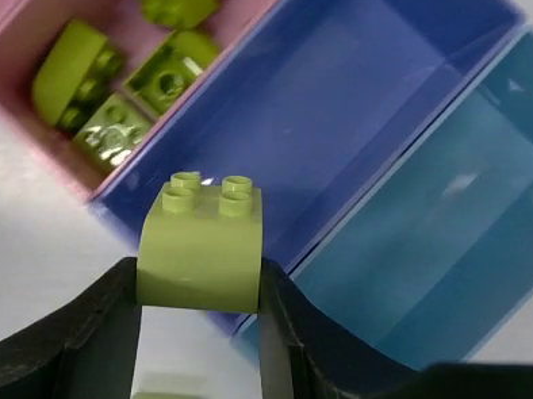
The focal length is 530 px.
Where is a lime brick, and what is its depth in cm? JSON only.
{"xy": [202, 236], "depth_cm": 13.9}
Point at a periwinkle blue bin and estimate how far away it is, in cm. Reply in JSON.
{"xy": [388, 26], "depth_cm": 26.5}
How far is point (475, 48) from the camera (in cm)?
22.7
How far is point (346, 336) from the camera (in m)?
0.091
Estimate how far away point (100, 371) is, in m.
0.095
